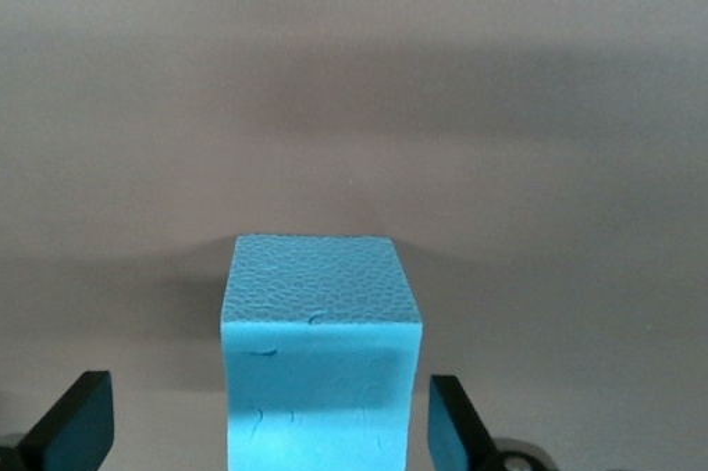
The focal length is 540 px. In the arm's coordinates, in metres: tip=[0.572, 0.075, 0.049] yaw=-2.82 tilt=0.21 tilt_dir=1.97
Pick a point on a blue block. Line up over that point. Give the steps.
Blue block: at (319, 363)
Going straight down, the gripper lands at: (275, 386)
Error right in the image ≈ 0.013 m
Error up in the image ≈ 0.010 m
Image right, in the arm's axes = (cos(yaw), sin(yaw)) = (cos(-2.82), sin(-2.82)) = (-0.949, -0.316)
Image up, in the arm's axes = (-sin(yaw), cos(yaw)) = (0.316, -0.949)
Move = error right × image right + error up × image up = 0.013 × (-0.949, -0.316) + 0.010 × (0.316, -0.949) = (-0.009, -0.014) m
Target = tip + move = (0.572, 0.075) + (-0.009, -0.014) = (0.563, 0.061) m
Length of the move = √((-0.009)² + (-0.014)²) = 0.017 m
Lined up before moving (within 0.02 m)? 0.017 < 0.02, so yes
